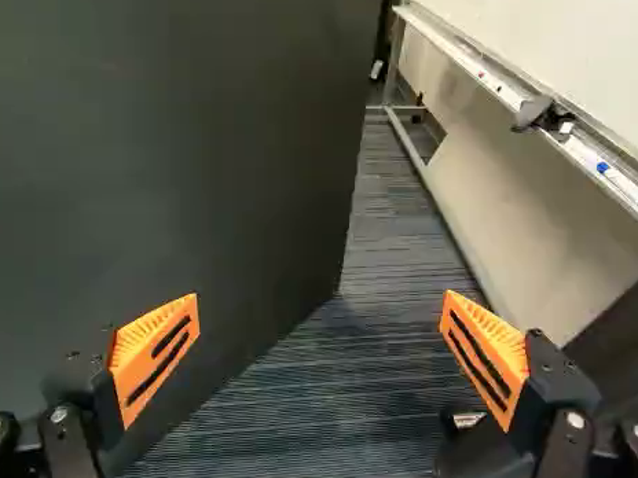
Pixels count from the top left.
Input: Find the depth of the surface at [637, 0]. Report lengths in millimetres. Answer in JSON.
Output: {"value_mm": 582}
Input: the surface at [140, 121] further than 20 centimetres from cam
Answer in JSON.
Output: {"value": true}
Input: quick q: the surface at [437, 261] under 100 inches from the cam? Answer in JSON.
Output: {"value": true}
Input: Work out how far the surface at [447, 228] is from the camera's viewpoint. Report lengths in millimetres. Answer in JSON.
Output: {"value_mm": 1472}
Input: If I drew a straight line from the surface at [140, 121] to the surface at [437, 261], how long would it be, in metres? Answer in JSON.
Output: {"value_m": 1.196}
